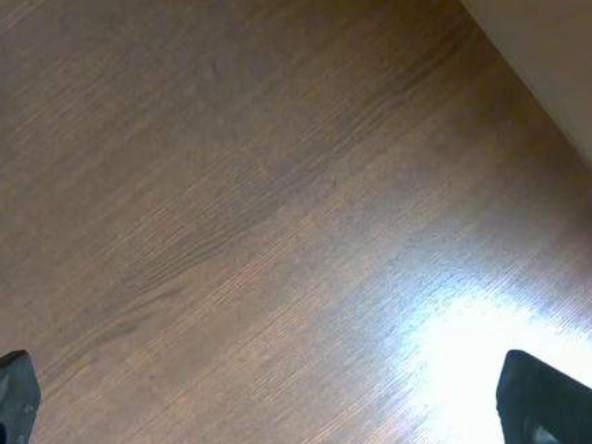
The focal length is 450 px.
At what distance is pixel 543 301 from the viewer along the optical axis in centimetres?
44.2

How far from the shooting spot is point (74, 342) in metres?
0.382

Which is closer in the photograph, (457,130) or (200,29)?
(200,29)

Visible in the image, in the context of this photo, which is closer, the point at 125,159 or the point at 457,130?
the point at 125,159

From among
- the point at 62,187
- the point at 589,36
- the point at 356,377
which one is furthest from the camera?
the point at 356,377

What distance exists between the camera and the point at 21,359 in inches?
3.35

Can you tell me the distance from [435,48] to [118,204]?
1.079 feet

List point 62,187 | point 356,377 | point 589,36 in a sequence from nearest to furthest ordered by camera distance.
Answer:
point 589,36 < point 62,187 < point 356,377

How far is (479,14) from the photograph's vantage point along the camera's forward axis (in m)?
0.421

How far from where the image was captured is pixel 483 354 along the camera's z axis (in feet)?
1.423

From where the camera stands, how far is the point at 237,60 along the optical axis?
399 mm

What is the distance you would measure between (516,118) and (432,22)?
122 millimetres

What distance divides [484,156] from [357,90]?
13.8 centimetres

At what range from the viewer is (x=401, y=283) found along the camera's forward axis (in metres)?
0.422

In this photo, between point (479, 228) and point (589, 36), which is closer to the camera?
point (589, 36)

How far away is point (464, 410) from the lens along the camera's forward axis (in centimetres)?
43.1

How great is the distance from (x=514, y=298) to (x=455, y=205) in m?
0.107

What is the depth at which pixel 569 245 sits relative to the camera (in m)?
0.445

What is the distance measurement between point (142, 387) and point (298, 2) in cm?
37.8

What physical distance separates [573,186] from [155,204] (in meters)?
0.401

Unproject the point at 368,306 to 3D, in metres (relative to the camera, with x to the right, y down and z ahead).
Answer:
(0.067, 0.078, 0.418)

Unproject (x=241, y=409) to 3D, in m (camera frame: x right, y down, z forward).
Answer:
(-0.050, 0.169, 0.402)

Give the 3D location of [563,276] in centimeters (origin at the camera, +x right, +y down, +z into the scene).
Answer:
(26.0, 5.3, 44.5)
